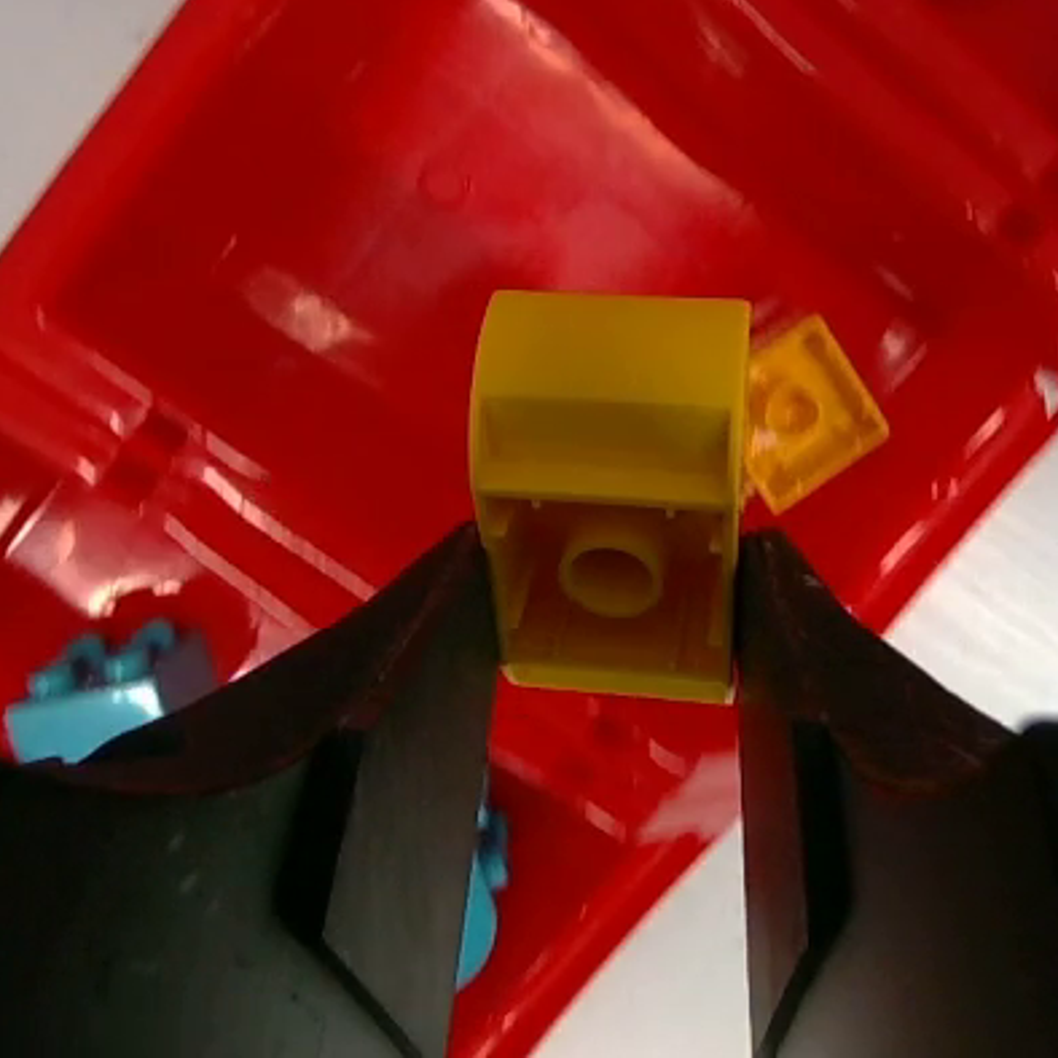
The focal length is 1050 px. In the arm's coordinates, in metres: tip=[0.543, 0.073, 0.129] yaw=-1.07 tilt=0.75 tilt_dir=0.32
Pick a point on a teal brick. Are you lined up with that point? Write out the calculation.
Teal brick: at (89, 699)
Spot straight below the gripper: (609, 549)
Error right in the picture ≈ -0.100 m
Error up in the picture ≈ -0.050 m
Picture right, in the arm's axes = (cos(yaw), sin(yaw)) = (cos(-1.07), sin(-1.07)) = (0.480, -0.877)
Picture up, in the arm's axes = (-sin(yaw), cos(yaw)) = (0.877, 0.480)
Move = error right · picture right + error up · picture up = -0.100 · (0.480, -0.877) + (-0.050) · (0.877, 0.480) = (-0.092, 0.064) m
New position = tip + move = (0.543, 0.073) + (-0.092, 0.064) = (0.451, 0.137) m
Length of the move = √((-0.092)² + 0.064²) = 0.112 m
Lined up (within 0.02 m)? 0.112 ≥ 0.02, so no
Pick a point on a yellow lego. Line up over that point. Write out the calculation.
Yellow lego: at (605, 490)
Spot straight below the gripper: (609, 549)
Error right in the picture ≈ -0.003 m
Error up in the picture ≈ 0.014 m
Picture right, in the arm's axes = (cos(yaw), sin(yaw)) = (cos(-1.07), sin(-1.07)) = (0.480, -0.877)
Picture up, in the arm's axes = (-sin(yaw), cos(yaw)) = (0.877, 0.480)
Move = error right · picture right + error up · picture up = -0.003 · (0.480, -0.877) + 0.014 · (0.877, 0.480) = (0.011, 0.009) m
New position = tip + move = (0.543, 0.073) + (0.011, 0.009) = (0.554, 0.082) m
Length of the move = √(0.011² + 0.009²) = 0.014 m
Lined up before the move (within 0.02 m)? 0.014 < 0.02, so yes
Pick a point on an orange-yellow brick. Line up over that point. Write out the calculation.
Orange-yellow brick: at (806, 414)
Spot straight below the gripper: (609, 549)
Error right in the picture ≈ 0.053 m
Error up in the picture ≈ 0.009 m
Picture right, in the arm's axes = (cos(yaw), sin(yaw)) = (cos(-1.07), sin(-1.07)) = (0.480, -0.877)
Picture up, in the arm's axes = (-sin(yaw), cos(yaw)) = (0.877, 0.480)
Move = error right · picture right + error up · picture up = 0.053 · (0.480, -0.877) + 0.009 · (0.877, 0.480) = (0.033, -0.042) m
New position = tip + move = (0.543, 0.073) + (0.033, -0.042) = (0.576, 0.031) m
Length of the move = √(0.033² + (-0.042)²) = 0.053 m
Lined up before the move (within 0.02 m)? 0.053 ≥ 0.02, so no
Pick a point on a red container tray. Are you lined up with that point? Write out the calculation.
Red container tray: at (337, 119)
Spot straight below the gripper: (609, 549)
Error right in the picture ≈ -0.048 m
Error up in the picture ≈ 0.073 m
Picture right, in the arm's axes = (cos(yaw), sin(yaw)) = (cos(-1.07), sin(-1.07)) = (0.480, -0.877)
Picture up, in the arm's axes = (-sin(yaw), cos(yaw)) = (0.877, 0.480)
Move = error right · picture right + error up · picture up = -0.048 · (0.480, -0.877) + 0.073 · (0.877, 0.480) = (0.041, 0.077) m
New position = tip + move = (0.543, 0.073) + (0.041, 0.077) = (0.584, 0.150) m
Length of the move = √(0.041² + 0.077²) = 0.087 m
Lined up (within 0.02 m)? 0.087 ≥ 0.02, so no
